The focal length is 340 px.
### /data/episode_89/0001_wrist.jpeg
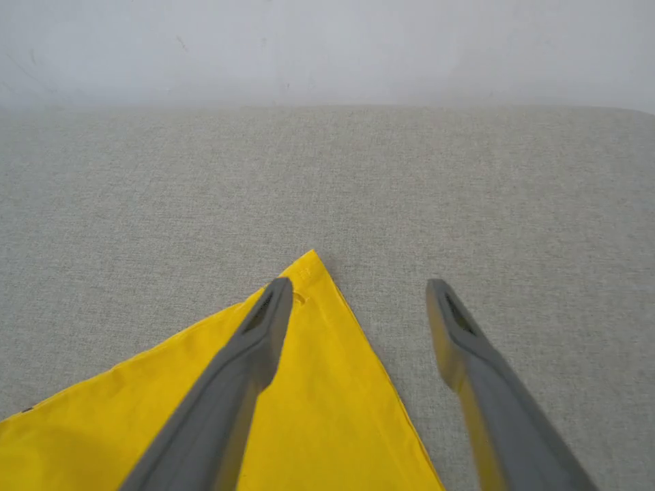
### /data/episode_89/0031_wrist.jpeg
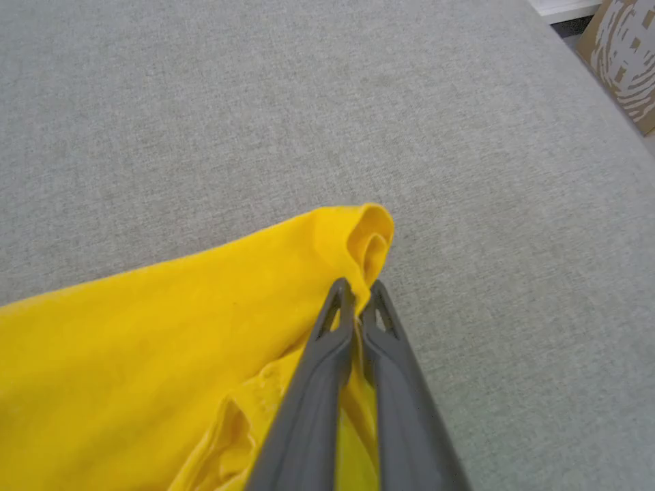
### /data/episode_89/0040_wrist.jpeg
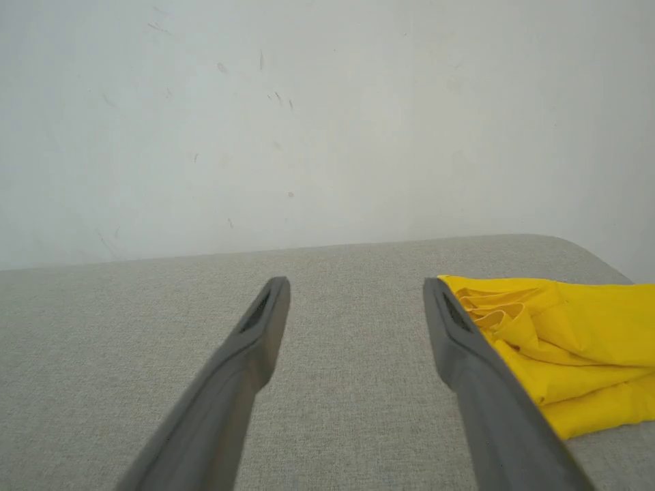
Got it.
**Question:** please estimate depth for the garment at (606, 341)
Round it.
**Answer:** It's about 9 in away.

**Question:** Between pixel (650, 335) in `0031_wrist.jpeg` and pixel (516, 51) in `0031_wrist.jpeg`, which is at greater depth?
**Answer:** Pixel (516, 51) in `0031_wrist.jpeg` is more distant.

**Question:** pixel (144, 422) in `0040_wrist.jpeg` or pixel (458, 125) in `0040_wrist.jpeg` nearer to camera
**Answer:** Pixel (144, 422) in `0040_wrist.jpeg` is the nearer one.

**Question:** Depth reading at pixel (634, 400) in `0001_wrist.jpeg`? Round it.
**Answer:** 7 in.

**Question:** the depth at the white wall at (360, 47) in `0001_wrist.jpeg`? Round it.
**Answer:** Around 16 in.

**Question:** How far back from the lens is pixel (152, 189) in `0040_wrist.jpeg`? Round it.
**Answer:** The depth is 25 in.

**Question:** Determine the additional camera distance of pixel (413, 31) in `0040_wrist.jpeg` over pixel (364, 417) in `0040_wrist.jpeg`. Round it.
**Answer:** 10 in behind.

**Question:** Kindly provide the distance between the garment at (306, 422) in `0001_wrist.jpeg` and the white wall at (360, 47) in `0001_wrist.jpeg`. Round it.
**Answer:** I get 16 in.

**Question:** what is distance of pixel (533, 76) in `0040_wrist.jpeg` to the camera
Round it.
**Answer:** It's about 20 in away.

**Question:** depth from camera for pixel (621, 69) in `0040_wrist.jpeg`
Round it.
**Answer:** The depth is 19 in.

